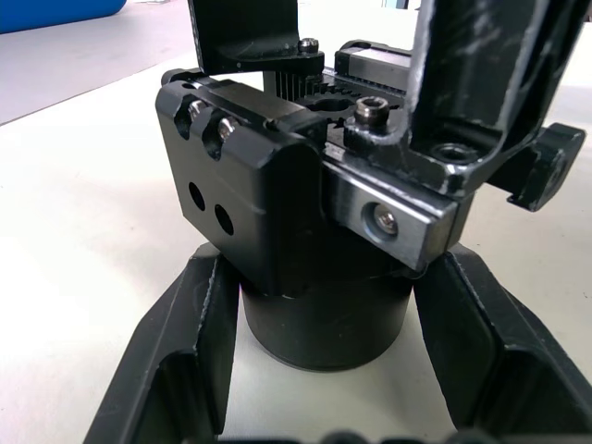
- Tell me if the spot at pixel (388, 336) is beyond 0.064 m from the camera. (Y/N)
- Y.
